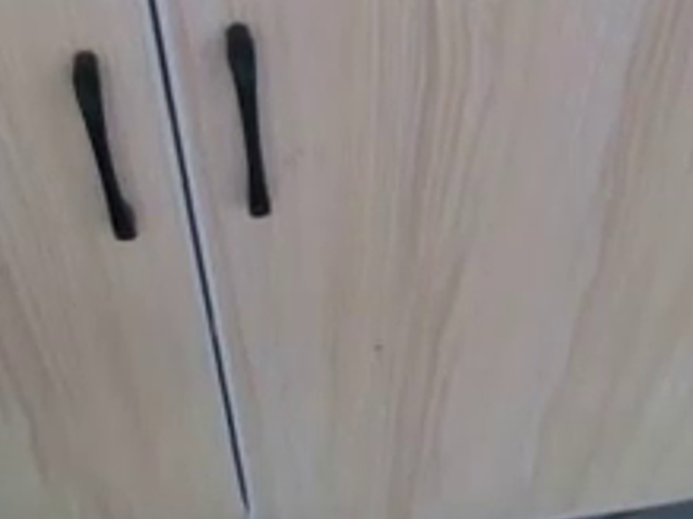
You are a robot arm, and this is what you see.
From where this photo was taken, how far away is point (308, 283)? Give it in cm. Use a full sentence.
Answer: Seen from the camera, point (308, 283) lies at a depth of 67.4 cm.
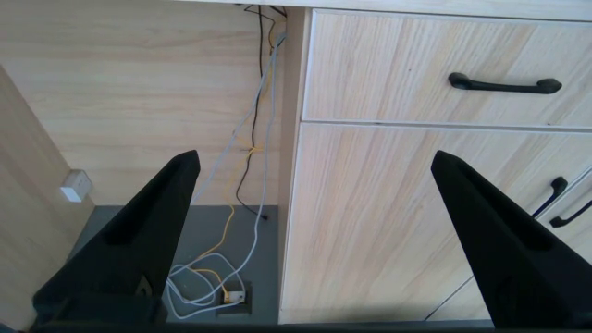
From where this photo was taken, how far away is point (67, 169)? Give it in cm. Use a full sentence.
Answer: Seen from the camera, point (67, 169) lies at a depth of 104.5 cm.
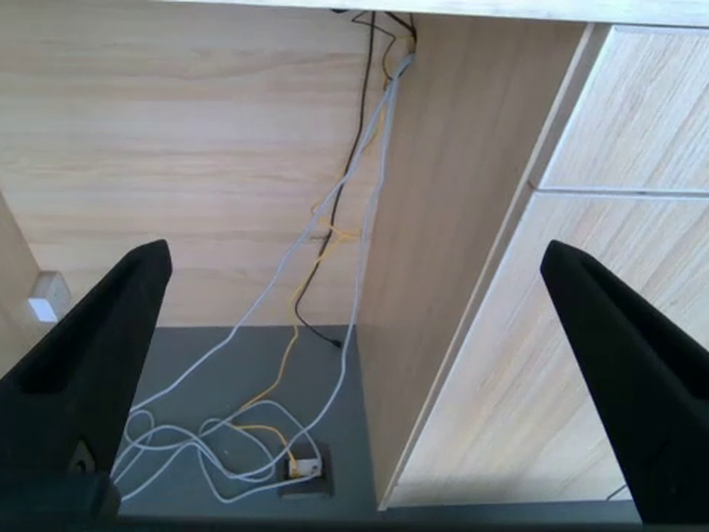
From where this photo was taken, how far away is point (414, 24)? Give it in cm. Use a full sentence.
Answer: Seen from the camera, point (414, 24) lies at a depth of 76.5 cm.
